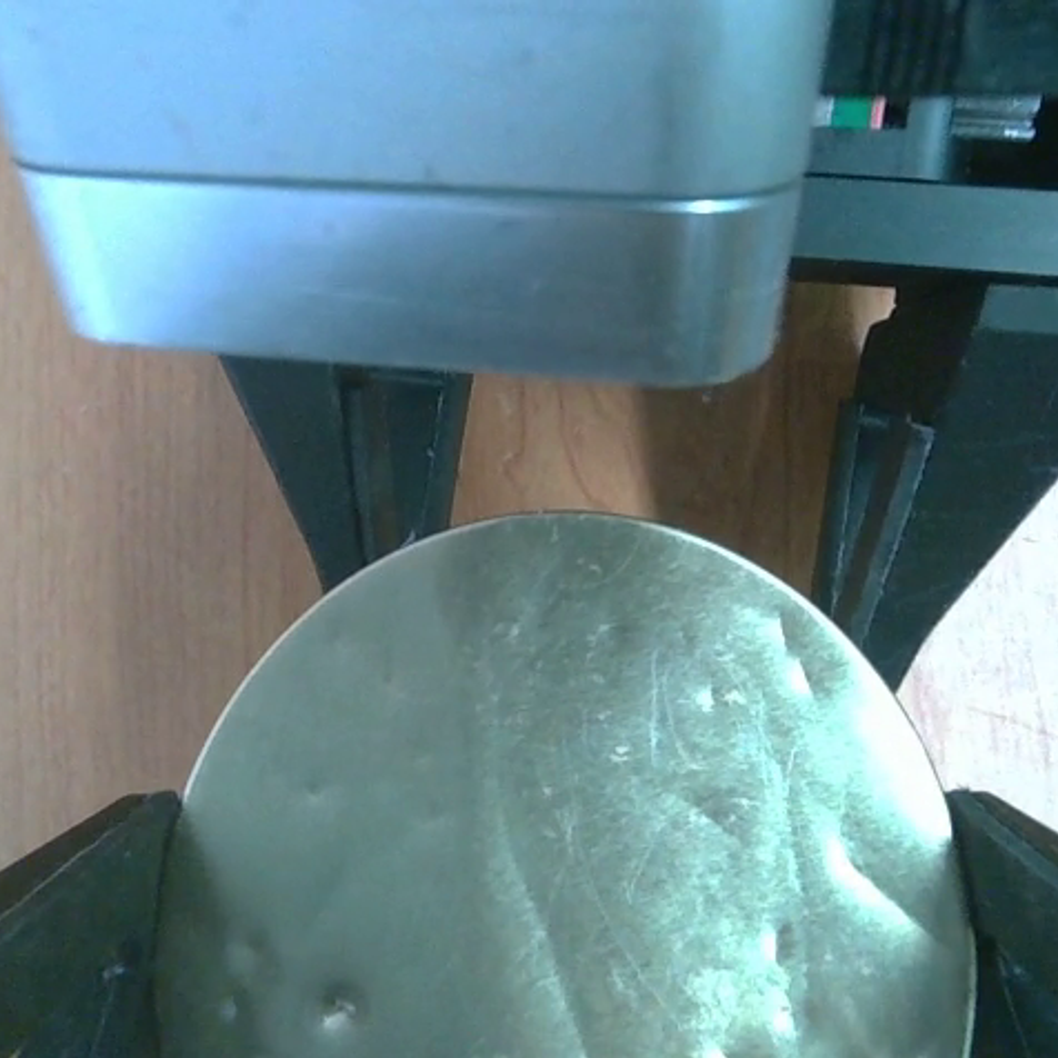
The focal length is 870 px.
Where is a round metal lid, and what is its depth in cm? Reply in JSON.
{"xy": [563, 794], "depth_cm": 8.8}
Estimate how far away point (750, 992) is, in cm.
8.2
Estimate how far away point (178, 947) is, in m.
0.086
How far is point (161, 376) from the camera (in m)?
0.175
